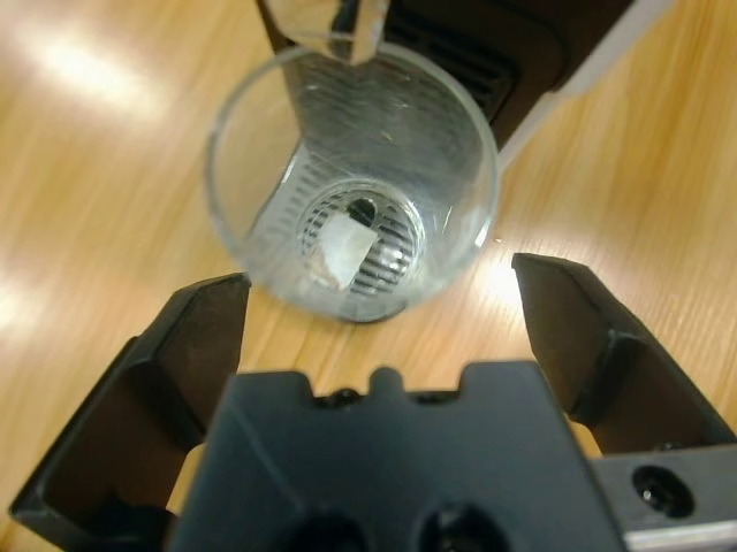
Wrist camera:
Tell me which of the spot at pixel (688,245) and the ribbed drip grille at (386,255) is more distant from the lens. spot at pixel (688,245)
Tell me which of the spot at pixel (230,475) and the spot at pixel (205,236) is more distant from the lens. spot at pixel (205,236)
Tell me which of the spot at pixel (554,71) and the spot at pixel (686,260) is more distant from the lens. spot at pixel (686,260)
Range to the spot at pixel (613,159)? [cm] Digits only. 20.8
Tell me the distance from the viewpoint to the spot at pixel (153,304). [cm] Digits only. 18.8
